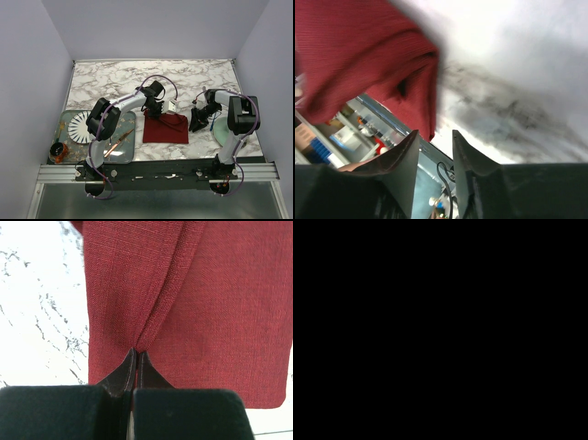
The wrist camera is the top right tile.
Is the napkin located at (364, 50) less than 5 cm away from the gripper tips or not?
No
